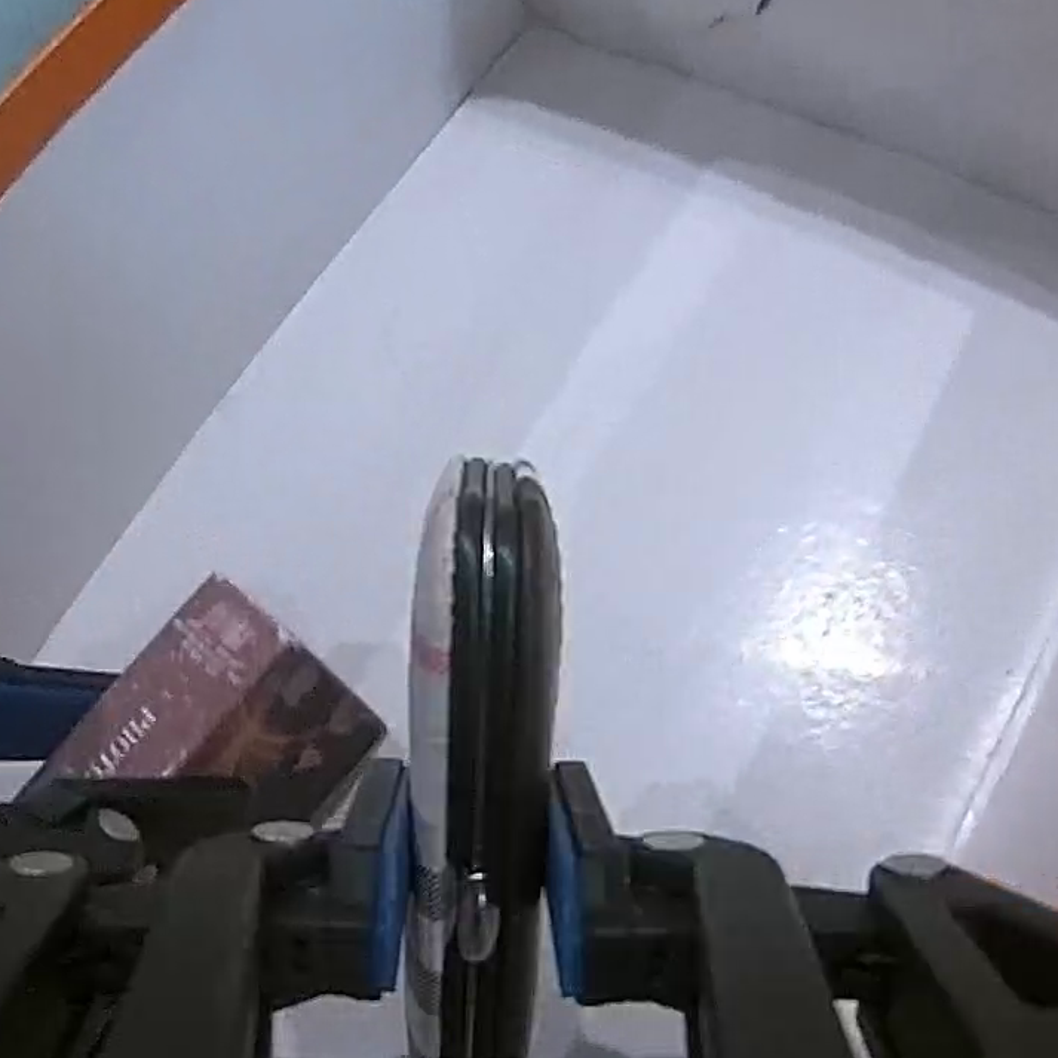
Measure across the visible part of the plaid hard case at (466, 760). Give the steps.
Actual size ~ 1.6 cm
Edge pixels: (408, 758), (553, 763)
Size in pixels = sqrt((553 - 408)**2 + (763 - 758)**2) = 145 px
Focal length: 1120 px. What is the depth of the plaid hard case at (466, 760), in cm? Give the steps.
Depth = focal length * actual size / size in pixels = 1120 * 1.6 / 145 = 12.4 cm
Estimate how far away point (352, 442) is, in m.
0.26
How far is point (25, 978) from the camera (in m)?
0.07
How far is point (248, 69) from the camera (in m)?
0.23
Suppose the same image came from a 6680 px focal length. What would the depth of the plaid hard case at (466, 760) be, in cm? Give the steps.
Depth = focal length * actual size / size in pixels = 6680 * 1.6 / 145 = 73.7 cm
